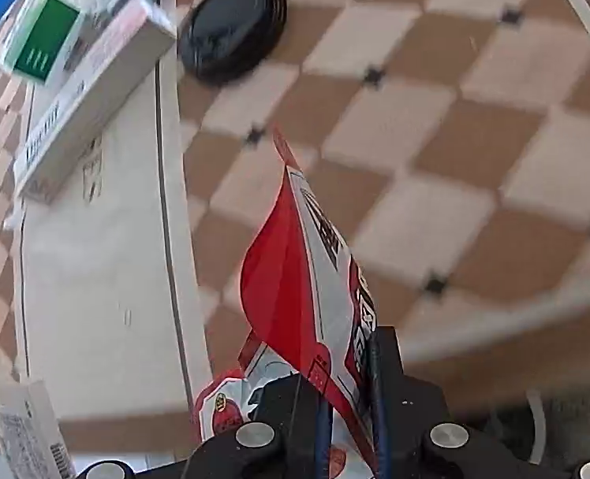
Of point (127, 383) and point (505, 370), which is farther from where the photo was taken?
point (127, 383)

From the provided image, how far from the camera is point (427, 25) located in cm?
25.7

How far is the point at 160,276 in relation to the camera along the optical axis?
329 millimetres

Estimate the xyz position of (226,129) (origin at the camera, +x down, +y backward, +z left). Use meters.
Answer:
(-0.074, -0.323, 0.047)

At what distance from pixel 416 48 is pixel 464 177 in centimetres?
8.6

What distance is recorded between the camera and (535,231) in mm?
205

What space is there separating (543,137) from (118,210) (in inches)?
12.18

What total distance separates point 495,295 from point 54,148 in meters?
0.389

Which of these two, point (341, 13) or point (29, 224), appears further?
point (29, 224)

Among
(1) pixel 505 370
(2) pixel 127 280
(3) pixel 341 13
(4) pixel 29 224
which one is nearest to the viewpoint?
(1) pixel 505 370

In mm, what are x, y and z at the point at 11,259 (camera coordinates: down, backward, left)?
(26, -486, 323)

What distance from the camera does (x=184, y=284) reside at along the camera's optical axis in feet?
1.034

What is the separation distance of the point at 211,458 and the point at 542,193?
0.633 feet

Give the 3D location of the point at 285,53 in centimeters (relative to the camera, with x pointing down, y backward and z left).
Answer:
(-12.5, -31.1, 0.8)

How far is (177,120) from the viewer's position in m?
0.354

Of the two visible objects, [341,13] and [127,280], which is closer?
[341,13]

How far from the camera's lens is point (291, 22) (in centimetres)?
31.5

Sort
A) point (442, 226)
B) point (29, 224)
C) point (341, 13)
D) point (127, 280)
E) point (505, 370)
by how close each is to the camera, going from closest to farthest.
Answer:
point (505, 370) → point (442, 226) → point (341, 13) → point (127, 280) → point (29, 224)

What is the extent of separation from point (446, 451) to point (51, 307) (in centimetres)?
42.2

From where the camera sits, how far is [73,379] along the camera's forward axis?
37.2 centimetres

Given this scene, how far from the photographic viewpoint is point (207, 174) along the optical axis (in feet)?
1.066

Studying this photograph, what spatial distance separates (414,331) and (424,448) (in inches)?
6.20

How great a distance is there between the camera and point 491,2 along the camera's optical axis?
0.777 feet
